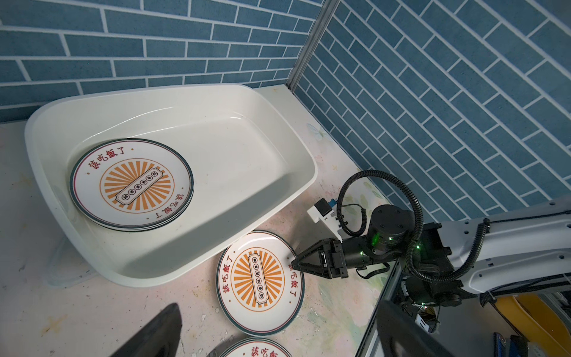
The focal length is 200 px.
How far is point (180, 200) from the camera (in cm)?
37.3
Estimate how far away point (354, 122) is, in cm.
78.1
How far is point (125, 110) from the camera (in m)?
0.382
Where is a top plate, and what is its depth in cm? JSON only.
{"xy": [131, 182], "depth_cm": 35.6}
